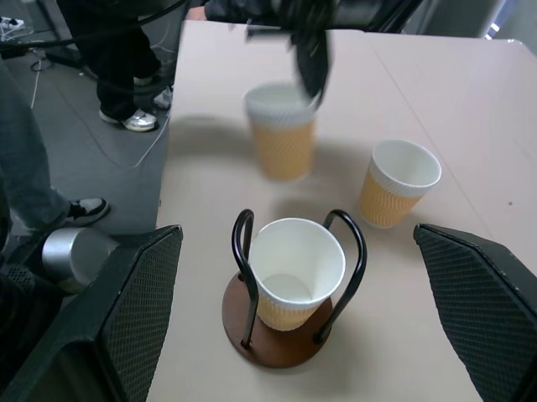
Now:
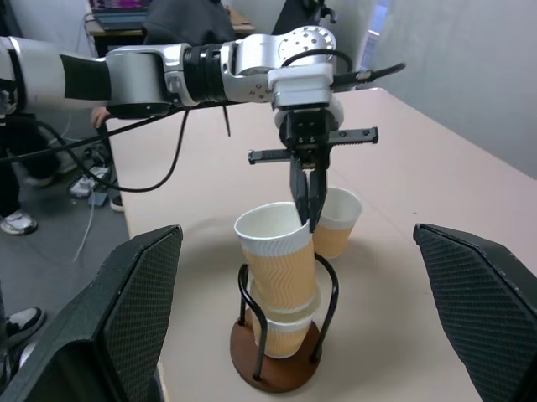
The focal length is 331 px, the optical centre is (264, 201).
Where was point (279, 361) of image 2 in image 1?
[276, 333]
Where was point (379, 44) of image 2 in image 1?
out of view
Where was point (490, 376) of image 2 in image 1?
on the gripper
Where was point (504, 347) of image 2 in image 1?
on the gripper
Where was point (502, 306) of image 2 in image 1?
on the gripper
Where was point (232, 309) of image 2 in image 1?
hidden
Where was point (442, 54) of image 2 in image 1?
out of view
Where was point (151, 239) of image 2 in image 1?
on the gripper
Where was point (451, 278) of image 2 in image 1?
on the gripper
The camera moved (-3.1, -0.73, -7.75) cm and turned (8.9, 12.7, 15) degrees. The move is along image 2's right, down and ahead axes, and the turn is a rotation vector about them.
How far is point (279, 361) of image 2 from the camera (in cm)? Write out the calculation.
Match in image 1: (276, 333)
Lens distortion: small
Corrected for the turn = (276, 333) rotated by (-8.9, -12.7, -15) degrees = (245, 399)
Disparity in y = 399 - 361 = 38 px
Pixels from centre = 399 - 201 = 198 px
Depth = (focal length · move down - pixels from centre · move ahead) / disparity = (331 · (-0.73) - 198 · (-7.75)) / 38 = (-241.63 - (-1534.5)) / 38 = 1292.87 / 38 = 34.0 cm
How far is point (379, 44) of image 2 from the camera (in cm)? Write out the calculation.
Match in image 1: out of view, so can't triangulate
Depth by eye ≈ 124.5 cm
